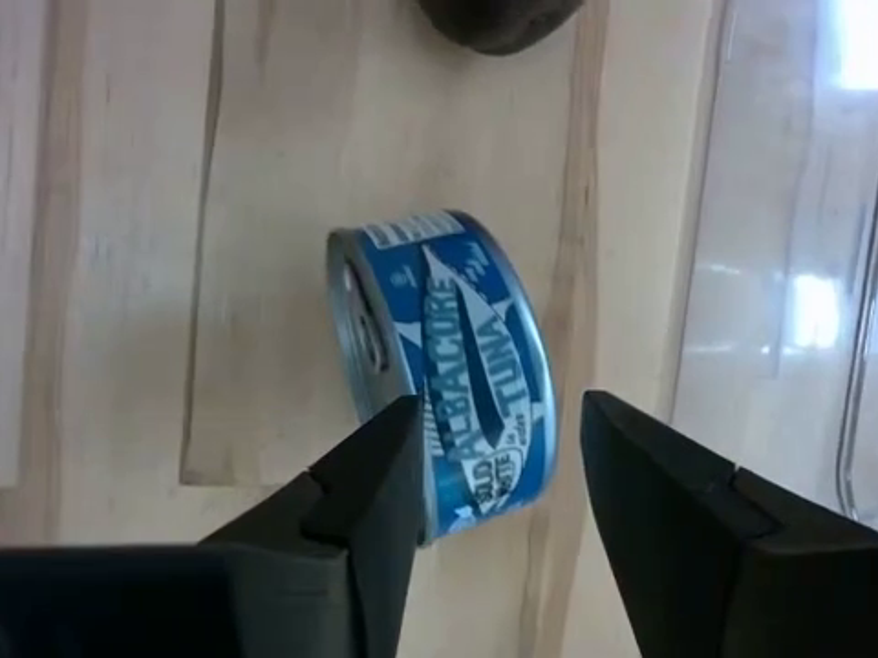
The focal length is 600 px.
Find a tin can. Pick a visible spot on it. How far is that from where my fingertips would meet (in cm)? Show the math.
Where the fingertips would meet: at (516, 426), depth ~ 10.9 cm
Tin can: at (430, 307), depth ~ 12.3 cm
Ahead = object depth - fingertip depth = 12.3 - 10.9 = 1.4 cm
Right of the fingertips ~ -1.6 cm
Down from the fingertips ~ -2.2 cm
Distance = sqrt(ahead**2 + right**2 + down**2) = sqrt(1.4**2 + (-1.6)**2 + (-2.2)**2) = 3.1 cm
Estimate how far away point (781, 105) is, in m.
0.244
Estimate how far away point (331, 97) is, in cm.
19.1
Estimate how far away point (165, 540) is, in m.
0.188
